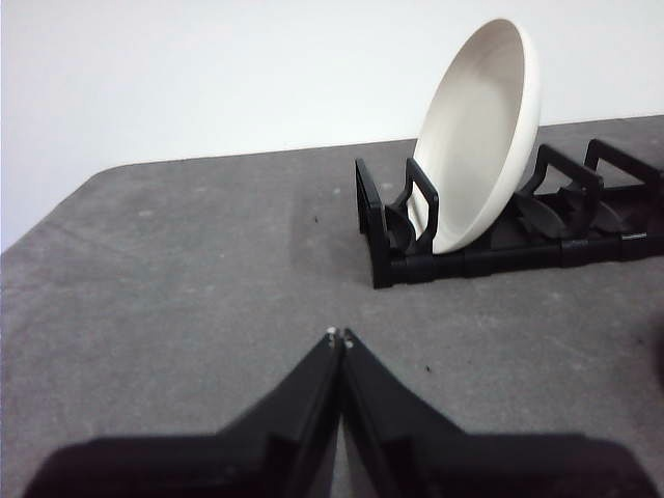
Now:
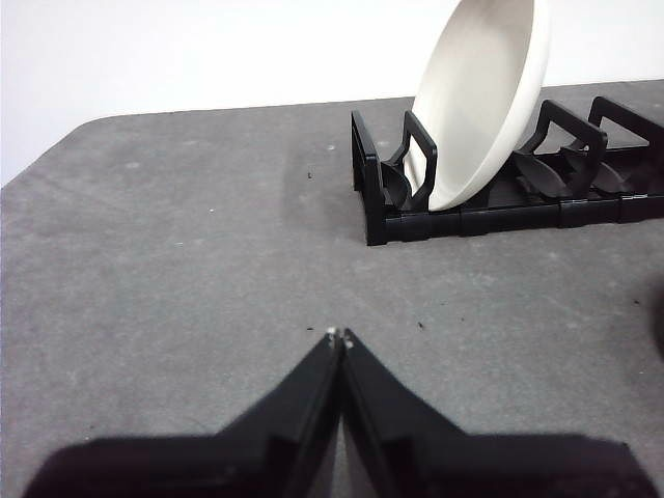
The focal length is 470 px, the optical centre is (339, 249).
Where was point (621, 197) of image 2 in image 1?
[621, 236]
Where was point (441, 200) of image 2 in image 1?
[445, 243]
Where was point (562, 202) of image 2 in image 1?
[563, 243]
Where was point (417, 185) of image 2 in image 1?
[421, 228]
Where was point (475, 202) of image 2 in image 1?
[478, 244]
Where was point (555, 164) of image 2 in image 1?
[555, 205]
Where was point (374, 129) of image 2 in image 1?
[377, 171]
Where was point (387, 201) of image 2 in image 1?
[392, 244]
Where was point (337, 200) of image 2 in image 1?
[344, 244]
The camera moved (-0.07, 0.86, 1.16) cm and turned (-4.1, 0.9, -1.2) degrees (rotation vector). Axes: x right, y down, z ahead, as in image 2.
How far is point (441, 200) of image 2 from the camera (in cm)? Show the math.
Same point in image 1: (445, 243)
Lens distortion: small
With the camera's turn undone = (445, 243) rotated by (4.1, -0.9, 1.2) degrees = (438, 212)
Disparity in y = 212 - 200 = 12 px
Pixels from centre = 212 - 249 = -37 px
Depth = (focal length * move down - pixels from centre * move ahead) / disparity = (470 * 0.86 - (-37) * 1.16) / 12 = (404.2 - (-42.92)) / 12 = 447.12 / 12 = 37.3 cm
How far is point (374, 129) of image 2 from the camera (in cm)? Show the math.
Same point in image 1: (377, 171)
Lens distortion: small
With the camera's turn undone = (377, 171) rotated by (4.1, -0.9, 1.2) degrees = (372, 137)
Disparity in y = 137 - 129 = 8 px, too small to triangulate
Depth by eye ≈ 62.7 cm
